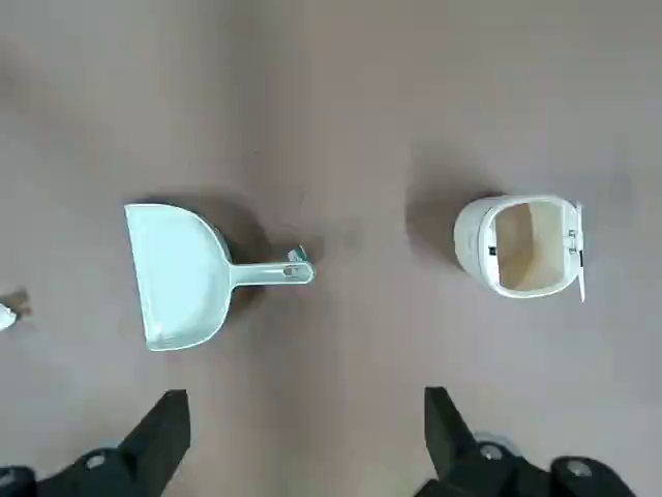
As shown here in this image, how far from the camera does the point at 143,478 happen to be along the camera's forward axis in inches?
4.27

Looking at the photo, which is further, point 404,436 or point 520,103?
point 404,436

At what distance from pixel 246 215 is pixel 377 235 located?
0.675 ft

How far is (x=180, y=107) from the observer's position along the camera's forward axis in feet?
1.971

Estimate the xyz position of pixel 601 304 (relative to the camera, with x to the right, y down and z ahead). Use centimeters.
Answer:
(43.7, 8.9, 64.6)

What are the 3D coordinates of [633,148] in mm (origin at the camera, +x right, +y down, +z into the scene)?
(464, -157, 611)

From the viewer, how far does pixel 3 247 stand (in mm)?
625

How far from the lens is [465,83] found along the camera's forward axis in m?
0.596

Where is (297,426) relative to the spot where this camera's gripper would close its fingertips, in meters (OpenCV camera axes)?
(-0.050, 0.241, 0.517)

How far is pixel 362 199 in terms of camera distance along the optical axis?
0.621 metres

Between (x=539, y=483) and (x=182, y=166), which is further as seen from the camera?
(x=182, y=166)

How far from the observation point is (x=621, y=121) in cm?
60.6

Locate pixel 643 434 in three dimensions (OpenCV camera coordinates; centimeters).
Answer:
(52.9, 31.3, 67.7)

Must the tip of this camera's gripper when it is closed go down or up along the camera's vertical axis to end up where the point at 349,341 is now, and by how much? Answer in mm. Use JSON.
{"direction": "down", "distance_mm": 94}

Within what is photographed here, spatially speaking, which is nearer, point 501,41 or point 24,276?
point 501,41

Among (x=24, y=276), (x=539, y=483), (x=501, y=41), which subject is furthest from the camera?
(x=24, y=276)

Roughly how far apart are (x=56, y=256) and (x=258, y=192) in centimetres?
33.7

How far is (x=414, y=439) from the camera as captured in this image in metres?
0.676

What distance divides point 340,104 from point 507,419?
1.917 feet

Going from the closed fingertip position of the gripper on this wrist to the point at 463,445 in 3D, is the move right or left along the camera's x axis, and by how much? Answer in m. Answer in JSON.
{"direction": "right", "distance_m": 0.043}

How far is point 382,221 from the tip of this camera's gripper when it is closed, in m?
0.488

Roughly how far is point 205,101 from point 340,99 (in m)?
0.204

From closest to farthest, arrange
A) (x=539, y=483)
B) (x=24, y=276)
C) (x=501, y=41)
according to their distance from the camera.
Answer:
(x=539, y=483)
(x=501, y=41)
(x=24, y=276)

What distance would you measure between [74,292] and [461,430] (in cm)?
69.3

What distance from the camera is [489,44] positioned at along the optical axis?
58.8cm

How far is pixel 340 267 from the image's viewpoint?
25.06 inches
